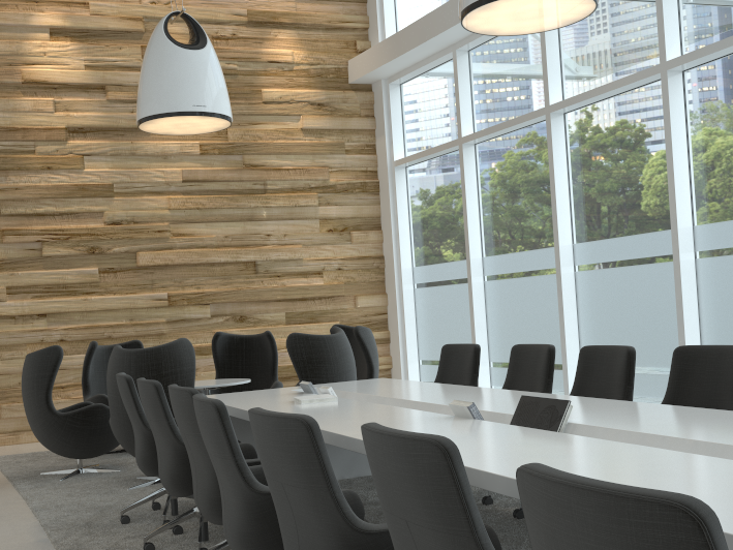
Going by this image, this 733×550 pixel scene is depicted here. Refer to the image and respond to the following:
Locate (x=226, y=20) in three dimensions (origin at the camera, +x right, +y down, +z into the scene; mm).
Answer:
(-1762, -3208, 11658)

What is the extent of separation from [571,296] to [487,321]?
1.58 m

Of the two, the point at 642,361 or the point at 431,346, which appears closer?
the point at 642,361

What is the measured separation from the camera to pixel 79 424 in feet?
24.7

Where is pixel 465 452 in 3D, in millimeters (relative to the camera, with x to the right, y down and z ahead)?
(353, 631, 3247)

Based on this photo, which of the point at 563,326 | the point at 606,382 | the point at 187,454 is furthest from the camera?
the point at 563,326

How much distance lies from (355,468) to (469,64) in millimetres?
5692

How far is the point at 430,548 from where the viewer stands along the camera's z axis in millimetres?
2169

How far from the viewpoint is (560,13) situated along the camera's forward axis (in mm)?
6010

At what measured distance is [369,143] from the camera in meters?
12.3

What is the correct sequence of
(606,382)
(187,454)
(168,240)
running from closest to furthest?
(187,454) → (606,382) → (168,240)

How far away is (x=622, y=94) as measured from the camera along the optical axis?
28.3ft

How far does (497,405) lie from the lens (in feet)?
15.3

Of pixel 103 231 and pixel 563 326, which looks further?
pixel 103 231

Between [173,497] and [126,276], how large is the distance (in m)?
5.62

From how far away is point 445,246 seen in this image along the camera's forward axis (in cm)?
1141

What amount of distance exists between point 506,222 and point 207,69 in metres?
3.84

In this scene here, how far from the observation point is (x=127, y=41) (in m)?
11.2

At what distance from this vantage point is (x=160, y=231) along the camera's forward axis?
11.2 m

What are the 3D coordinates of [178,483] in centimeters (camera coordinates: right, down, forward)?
(-102, 113, 490)

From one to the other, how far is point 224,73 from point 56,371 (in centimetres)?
529

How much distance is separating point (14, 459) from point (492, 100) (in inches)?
252
